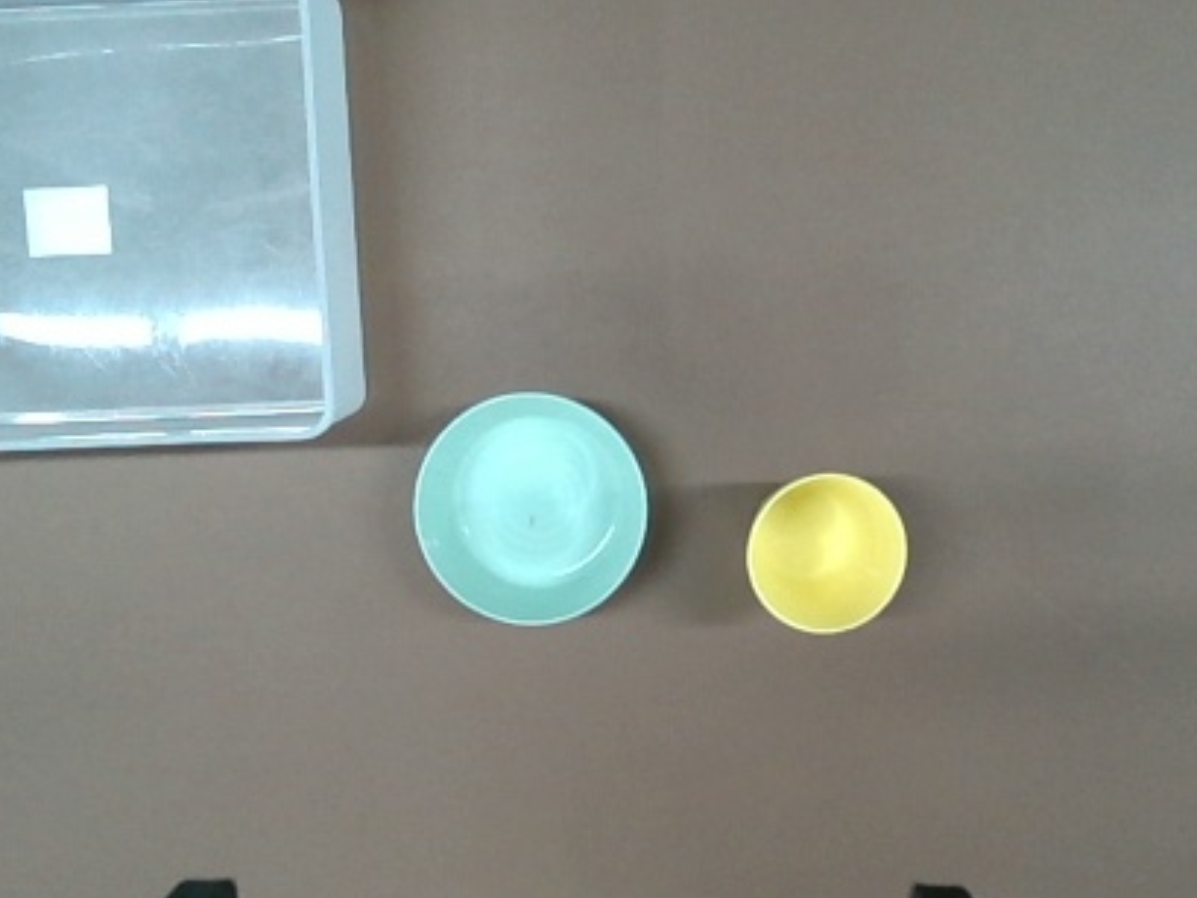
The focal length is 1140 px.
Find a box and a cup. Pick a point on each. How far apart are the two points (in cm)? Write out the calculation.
Box: at (329, 194), depth ≈ 55.4 cm
Cup: at (826, 557), depth ≈ 60.7 cm
Gap across the image ≈ 30.9 cm
Depth gap = 60.7 - 55.4 = 5.3 cm
Total distance = √(gap across the image² + depth gap²) = √(30.9² + 5.3²) = 31.4 cm
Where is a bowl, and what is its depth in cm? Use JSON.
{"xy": [534, 510], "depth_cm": 62.5}
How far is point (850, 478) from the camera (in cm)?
57.5
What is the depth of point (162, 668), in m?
0.635
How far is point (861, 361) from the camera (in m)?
0.615
